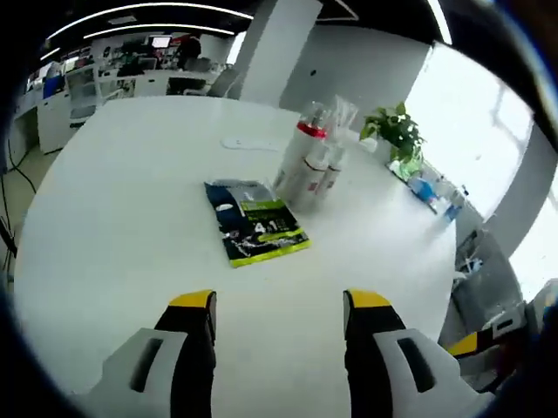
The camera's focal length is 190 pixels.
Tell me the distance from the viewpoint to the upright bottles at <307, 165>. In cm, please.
25.3 centimeters or so.
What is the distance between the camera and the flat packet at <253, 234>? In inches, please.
The depth is 9.0 inches.
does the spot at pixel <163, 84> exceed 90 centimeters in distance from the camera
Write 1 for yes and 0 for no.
1
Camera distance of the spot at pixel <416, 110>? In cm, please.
163.6 centimeters or so.
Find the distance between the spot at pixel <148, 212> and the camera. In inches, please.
7.6 inches.
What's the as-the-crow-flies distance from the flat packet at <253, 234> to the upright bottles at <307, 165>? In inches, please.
It comes to 4.7 inches.
